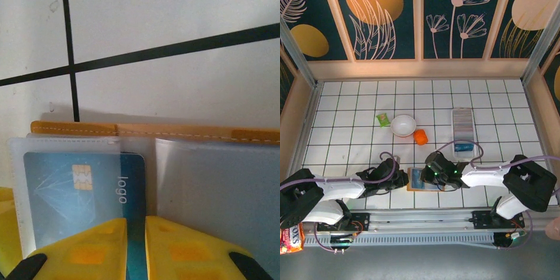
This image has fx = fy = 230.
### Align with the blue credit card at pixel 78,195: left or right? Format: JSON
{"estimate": "left"}

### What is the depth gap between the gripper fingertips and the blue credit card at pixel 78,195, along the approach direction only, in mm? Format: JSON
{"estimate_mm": 10}

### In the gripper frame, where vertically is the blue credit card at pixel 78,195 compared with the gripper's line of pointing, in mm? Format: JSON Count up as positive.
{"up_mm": 9}

